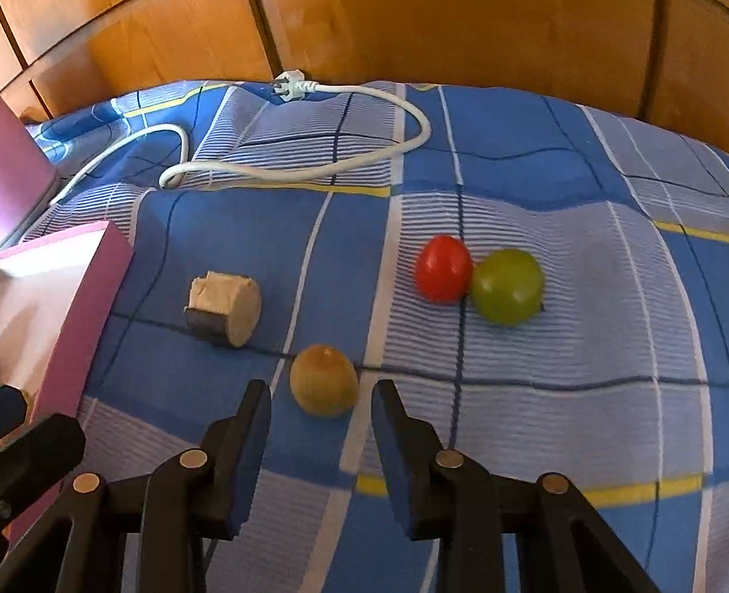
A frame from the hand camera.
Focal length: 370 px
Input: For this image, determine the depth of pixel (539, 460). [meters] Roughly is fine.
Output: 0.12m
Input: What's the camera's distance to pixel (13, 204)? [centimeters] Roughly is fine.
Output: 23cm
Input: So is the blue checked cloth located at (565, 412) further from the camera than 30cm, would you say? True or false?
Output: false
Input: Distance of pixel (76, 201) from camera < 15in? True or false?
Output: true
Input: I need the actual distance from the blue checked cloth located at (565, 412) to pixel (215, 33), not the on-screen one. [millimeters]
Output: 412mm
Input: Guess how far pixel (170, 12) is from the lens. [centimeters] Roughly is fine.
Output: 25cm
